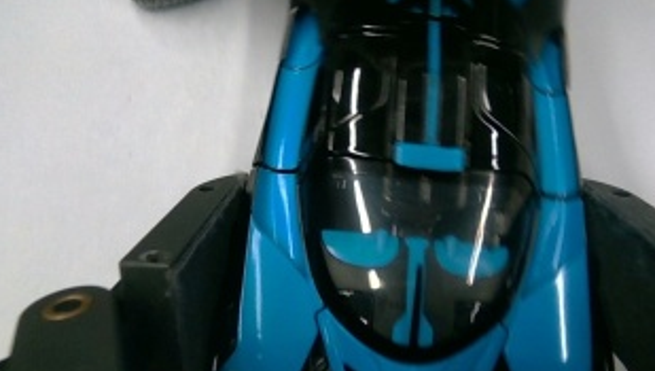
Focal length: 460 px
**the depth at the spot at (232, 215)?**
8 cm

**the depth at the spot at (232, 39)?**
13 cm

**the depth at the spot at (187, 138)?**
12 cm

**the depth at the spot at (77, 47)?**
14 cm

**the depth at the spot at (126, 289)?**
6 cm

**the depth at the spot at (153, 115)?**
13 cm

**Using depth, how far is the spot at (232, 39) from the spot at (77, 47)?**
4 cm

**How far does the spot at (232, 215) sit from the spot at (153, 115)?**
6 cm

